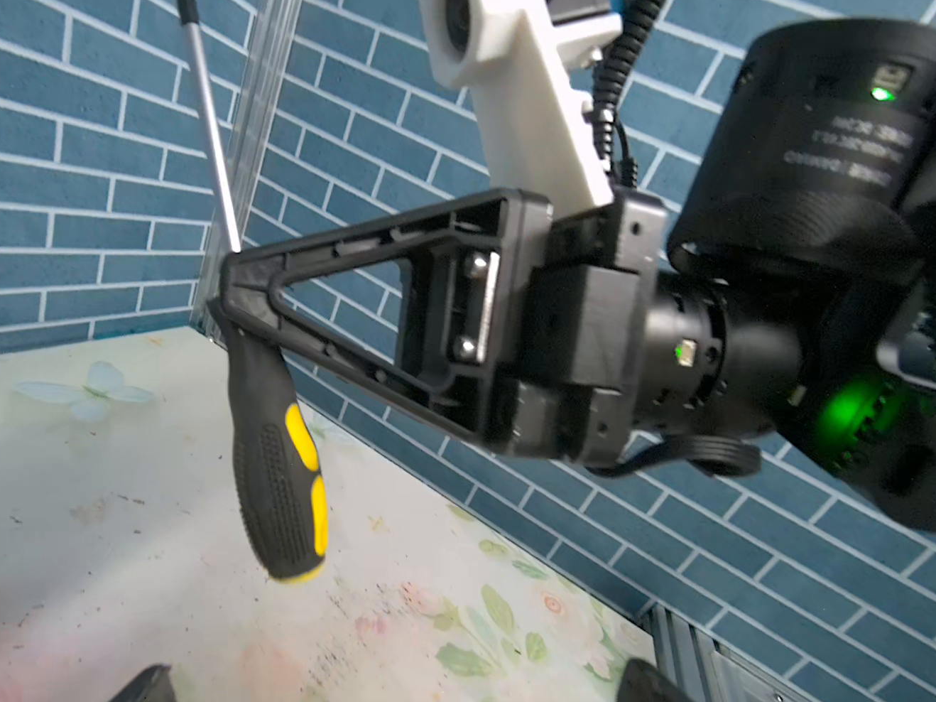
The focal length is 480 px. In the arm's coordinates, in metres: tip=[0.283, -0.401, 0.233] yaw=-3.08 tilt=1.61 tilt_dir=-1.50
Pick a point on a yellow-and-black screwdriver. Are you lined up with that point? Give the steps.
Yellow-and-black screwdriver: pixel (279, 483)
Where the gripper would land if lowered vertically: below the image
Error right in the image ≈ -0.033 m
Error up in the image ≈ 0.033 m
Image right, in the arm's axes = (cos(yaw), sin(yaw)) = (cos(-3.08), sin(-3.08)) = (-0.998, -0.062)
Image up, in the arm's axes = (-sin(yaw), cos(yaw)) = (0.062, -0.998)
Move = error right × image right + error up × image up = -0.033 × (-0.998, -0.062) + 0.033 × (0.062, -0.998) = (0.035, -0.031) m
Goal = tip + move = (0.283, -0.401) + (0.035, -0.031) = (0.318, -0.432) m
Length of the move = √(0.035² + (-0.031)²) = 0.047 m
Lined up (within 0.02 m)? 0.047 ≥ 0.02, so no
